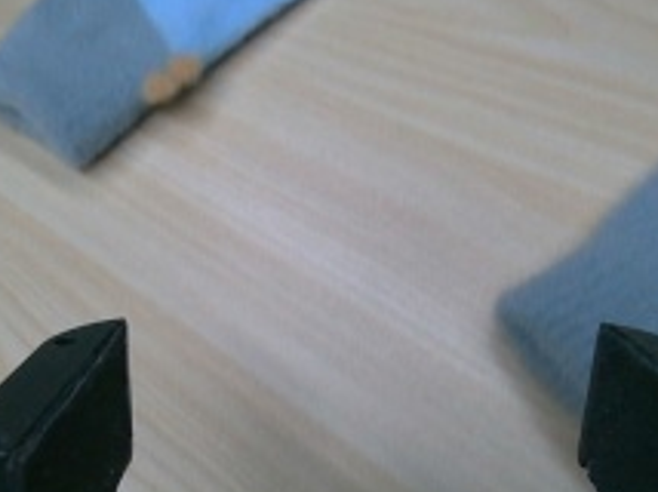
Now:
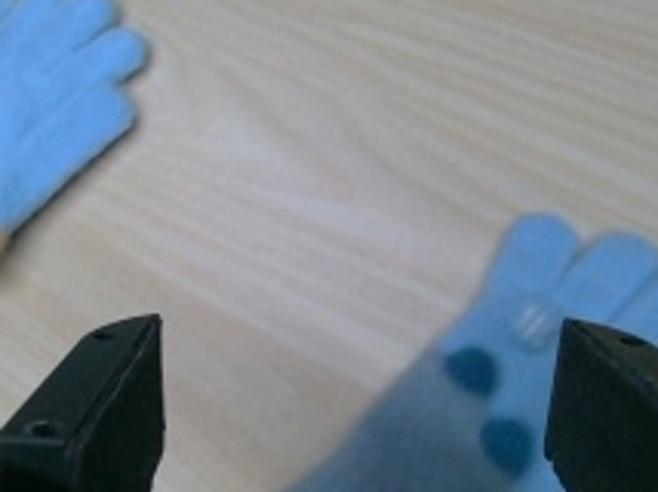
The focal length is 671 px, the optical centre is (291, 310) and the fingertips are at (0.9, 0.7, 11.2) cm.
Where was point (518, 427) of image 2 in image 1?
out of view
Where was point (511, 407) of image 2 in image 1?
out of view
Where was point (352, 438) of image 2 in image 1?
[605, 227]
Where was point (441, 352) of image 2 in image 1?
out of view
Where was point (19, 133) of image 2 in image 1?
out of view
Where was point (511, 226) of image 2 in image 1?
out of view
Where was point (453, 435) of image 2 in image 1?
out of view
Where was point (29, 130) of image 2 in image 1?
out of view
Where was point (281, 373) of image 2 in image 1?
[503, 189]
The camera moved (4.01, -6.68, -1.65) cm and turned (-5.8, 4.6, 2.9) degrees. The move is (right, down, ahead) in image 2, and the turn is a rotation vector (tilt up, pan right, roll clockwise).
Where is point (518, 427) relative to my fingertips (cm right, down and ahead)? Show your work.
Match in image 1: out of view, so can't triangulate
Depth by eye ~ 15.4 cm
Right of the camera = (x - centre x) * depth / focal length = (518 - 291) * 15.4 / 671 = 5.2 cm
Down from the camera = (y - centre y) * depth / focal length = (427 - 310) * 15.4 / 671 = 2.7 cm
From the fingertips = (right, down, depth) - fingertips = (5.2, 2.7, 15.4) - (0.9, 0.7, 11.2) = (4.3, 2.0, 4.2) cm
Between the fingers? no
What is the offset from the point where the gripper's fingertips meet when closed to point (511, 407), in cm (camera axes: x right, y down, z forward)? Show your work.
Match in image 1: out of view, so can't triangulate
Depth by eye ~ 15.6 cm
Right of the camera = (x - centre x) * depth / focal length = (511 - 291) * 15.6 / 671 = 5.1 cm
Down from the camera = (y - centre y) * depth / focal length = (407 - 310) * 15.6 / 671 = 2.3 cm
From the fingertips = (right, down, depth) - fingertips = (5.1, 2.3, 15.6) - (0.9, 0.7, 11.2) = (4.2, 1.6, 4.4) cm
Between the fingers? no
